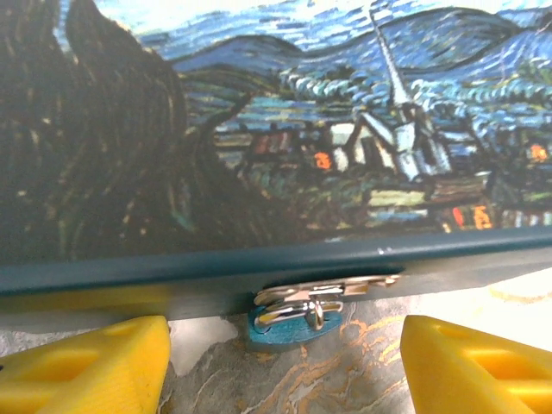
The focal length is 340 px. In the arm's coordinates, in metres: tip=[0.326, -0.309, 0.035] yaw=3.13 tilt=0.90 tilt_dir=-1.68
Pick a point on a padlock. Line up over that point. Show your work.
Padlock: at (286, 331)
Going straight down, the gripper lands at: (284, 334)
Gap right in the picture ≈ 0.000 m
Gap up in the picture ≈ 0.001 m
Picture right, in the arm's axes = (cos(yaw), sin(yaw)) = (cos(3.13), sin(3.13)) = (-1.000, 0.012)
Picture up, in the arm's axes = (-sin(yaw), cos(yaw)) = (-0.012, -1.000)
Move = gap right × picture right + gap up × picture up = 0.000 × (-1.000, 0.012) + 0.001 × (-0.012, -1.000) = (0.000, -0.001) m
Goal = tip + move = (0.326, -0.309) + (0.000, -0.001) = (0.326, -0.310) m
Distance to move = √(0.000² + (-0.001)²) = 0.001 m
Lined up to begin with (within 0.02 m)? 0.001 < 0.02, so yes
